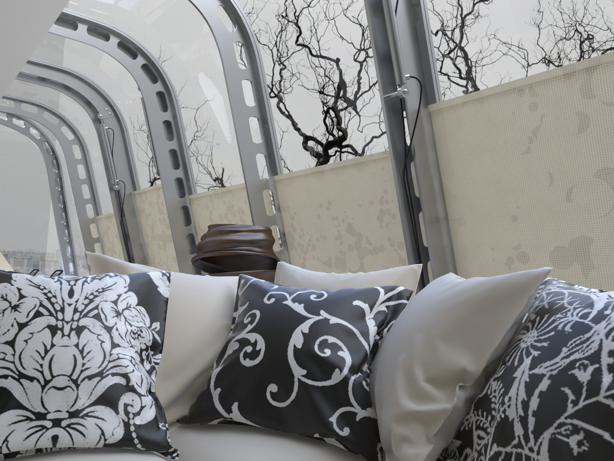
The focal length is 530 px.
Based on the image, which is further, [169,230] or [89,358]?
[169,230]

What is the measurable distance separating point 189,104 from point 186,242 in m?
1.42

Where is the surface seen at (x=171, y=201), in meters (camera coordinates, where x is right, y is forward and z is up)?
(-1.39, 5.42, 0.30)

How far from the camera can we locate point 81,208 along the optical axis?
25.7ft

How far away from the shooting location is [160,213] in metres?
6.12

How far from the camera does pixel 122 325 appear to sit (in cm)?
136

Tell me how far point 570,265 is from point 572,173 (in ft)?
1.47

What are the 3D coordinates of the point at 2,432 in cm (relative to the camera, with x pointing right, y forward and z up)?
(-65, 114, -43)

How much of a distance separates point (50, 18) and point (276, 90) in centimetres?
192

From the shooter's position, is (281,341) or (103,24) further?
(103,24)

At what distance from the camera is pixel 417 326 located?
4.34 feet

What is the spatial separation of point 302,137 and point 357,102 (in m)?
0.64

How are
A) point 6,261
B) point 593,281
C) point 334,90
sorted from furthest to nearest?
1. point 6,261
2. point 334,90
3. point 593,281

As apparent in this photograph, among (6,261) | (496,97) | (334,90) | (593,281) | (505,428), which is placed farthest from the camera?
(6,261)

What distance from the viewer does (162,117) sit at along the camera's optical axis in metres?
5.41

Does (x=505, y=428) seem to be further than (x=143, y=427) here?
No

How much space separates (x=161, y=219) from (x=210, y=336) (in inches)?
187

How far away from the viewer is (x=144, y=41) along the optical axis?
5157 mm

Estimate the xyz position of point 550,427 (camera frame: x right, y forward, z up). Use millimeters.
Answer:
(432, 943, -349)

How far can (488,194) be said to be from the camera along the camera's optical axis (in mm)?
2844

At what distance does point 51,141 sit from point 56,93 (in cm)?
199

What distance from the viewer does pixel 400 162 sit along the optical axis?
3.02 metres

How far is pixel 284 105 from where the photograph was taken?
13.5 ft
